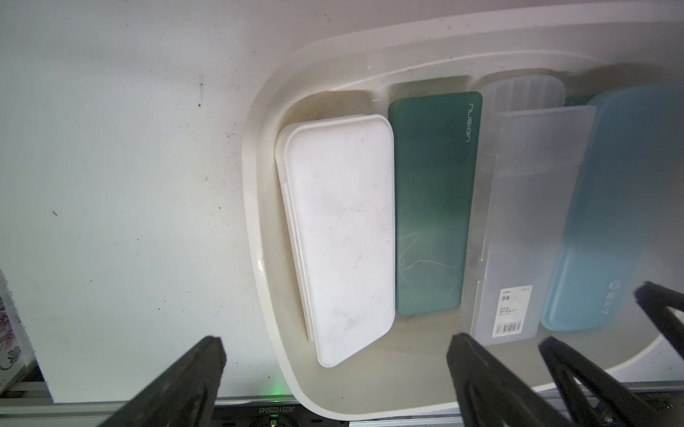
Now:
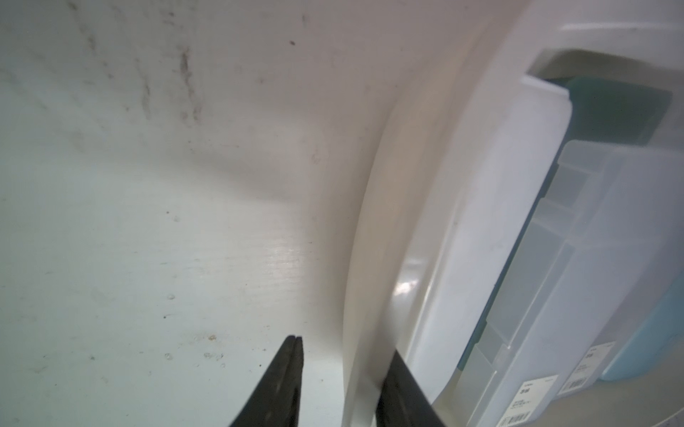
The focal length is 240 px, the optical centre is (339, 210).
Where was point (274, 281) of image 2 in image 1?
[381, 88]
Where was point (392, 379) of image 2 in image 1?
on the gripper
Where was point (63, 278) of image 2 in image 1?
[260, 57]
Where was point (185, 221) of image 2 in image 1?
[335, 22]
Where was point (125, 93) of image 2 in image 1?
out of view
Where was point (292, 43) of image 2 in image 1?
out of view
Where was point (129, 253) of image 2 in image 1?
[299, 44]
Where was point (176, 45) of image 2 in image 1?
out of view
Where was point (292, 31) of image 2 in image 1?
out of view
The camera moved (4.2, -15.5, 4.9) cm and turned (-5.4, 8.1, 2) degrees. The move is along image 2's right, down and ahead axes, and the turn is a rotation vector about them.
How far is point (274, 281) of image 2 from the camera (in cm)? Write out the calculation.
Same point in image 1: (381, 88)
Lens distortion: small, but non-square pixels can throw off triangulation
Depth ≈ 14.3 cm
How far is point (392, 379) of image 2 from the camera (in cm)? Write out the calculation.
Same point in image 1: it moves with the camera, so can't triangulate
Depth ≈ 7.1 cm
